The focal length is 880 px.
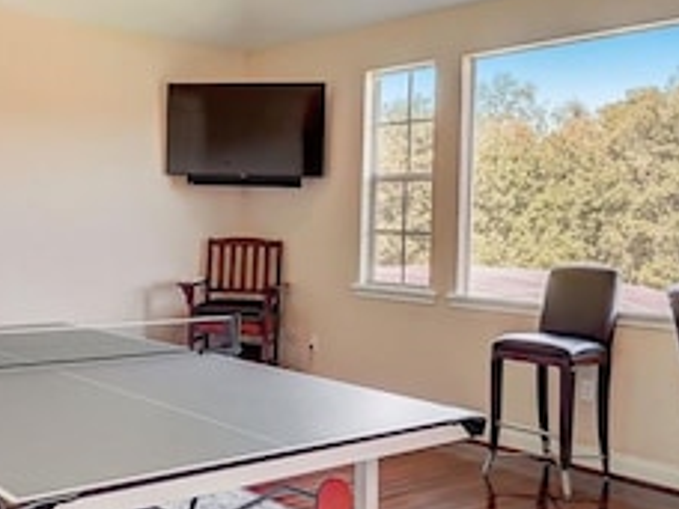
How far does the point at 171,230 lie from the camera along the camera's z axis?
6.07 m

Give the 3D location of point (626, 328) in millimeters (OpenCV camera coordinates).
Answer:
(1359, 353, 4534)

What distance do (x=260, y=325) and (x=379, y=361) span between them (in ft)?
2.60

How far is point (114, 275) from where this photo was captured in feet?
18.9

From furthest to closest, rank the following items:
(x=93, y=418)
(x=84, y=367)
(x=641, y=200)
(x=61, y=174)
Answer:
(x=61, y=174) > (x=641, y=200) > (x=84, y=367) > (x=93, y=418)

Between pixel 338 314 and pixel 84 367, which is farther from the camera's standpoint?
pixel 338 314

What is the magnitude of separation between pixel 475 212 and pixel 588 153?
2.41 feet

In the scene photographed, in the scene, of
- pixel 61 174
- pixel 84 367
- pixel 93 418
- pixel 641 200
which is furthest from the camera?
pixel 61 174

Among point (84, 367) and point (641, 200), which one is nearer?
point (84, 367)

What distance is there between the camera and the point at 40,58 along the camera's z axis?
5319 millimetres

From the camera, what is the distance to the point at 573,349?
407cm

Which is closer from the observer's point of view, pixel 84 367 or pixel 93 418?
pixel 93 418

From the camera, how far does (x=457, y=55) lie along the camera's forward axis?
205 inches

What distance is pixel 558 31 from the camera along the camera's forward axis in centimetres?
477

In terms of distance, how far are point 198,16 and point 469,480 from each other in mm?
3428

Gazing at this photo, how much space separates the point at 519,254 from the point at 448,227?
0.44m

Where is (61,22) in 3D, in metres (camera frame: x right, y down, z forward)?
(-1.80, -1.50, 5.40)

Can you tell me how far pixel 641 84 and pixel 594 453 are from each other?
6.06 ft

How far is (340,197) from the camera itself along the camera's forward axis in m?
5.89

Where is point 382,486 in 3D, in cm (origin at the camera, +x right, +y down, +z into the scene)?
(17, 107, 417)

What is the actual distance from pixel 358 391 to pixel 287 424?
0.56m

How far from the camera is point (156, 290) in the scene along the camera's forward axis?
5972 millimetres

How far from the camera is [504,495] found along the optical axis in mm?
4149
